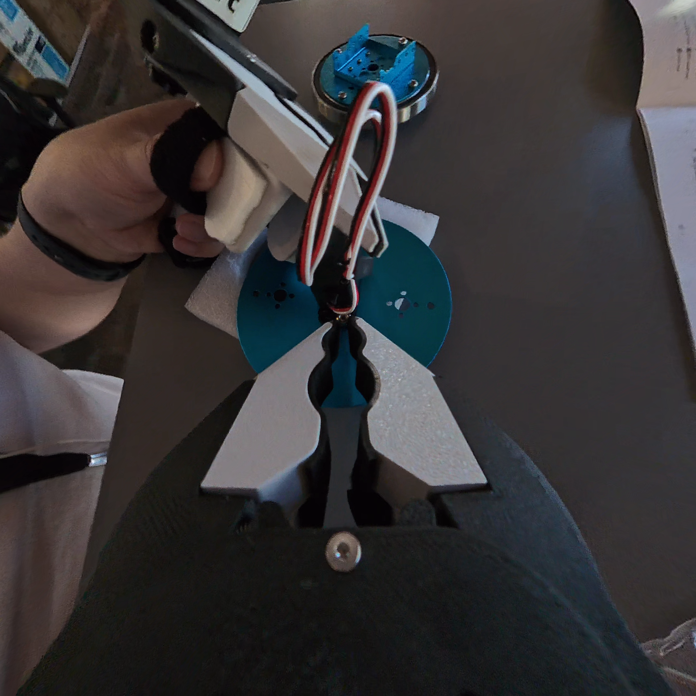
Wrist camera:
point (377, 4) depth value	277 millimetres
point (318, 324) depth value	162 millimetres
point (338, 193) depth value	85 millimetres
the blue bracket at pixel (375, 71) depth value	216 millimetres
